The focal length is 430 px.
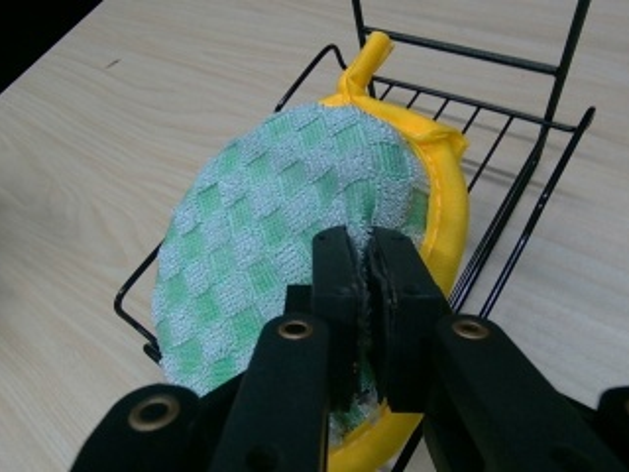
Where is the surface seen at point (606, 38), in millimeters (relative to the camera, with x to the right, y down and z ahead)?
(186, -126, 267)

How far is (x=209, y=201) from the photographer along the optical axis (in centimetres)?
16.0

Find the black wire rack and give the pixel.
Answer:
(512, 207)

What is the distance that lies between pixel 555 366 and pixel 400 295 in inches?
5.96

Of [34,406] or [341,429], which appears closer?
[341,429]

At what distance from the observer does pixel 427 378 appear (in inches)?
3.04

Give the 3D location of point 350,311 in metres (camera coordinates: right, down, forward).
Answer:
(0.007, 0.014, 0.078)

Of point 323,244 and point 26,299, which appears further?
point 26,299

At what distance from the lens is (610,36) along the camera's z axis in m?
0.268

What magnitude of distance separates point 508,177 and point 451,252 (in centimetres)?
13.4

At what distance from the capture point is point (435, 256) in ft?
0.419

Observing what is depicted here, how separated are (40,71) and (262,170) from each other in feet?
1.420

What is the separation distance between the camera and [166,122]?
349 mm

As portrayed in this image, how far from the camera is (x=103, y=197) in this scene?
1.069ft

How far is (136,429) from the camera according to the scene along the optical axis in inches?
2.14

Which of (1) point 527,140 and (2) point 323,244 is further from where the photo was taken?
(1) point 527,140

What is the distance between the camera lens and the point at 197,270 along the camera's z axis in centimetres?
14.8

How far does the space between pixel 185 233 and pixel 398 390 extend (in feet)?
0.356
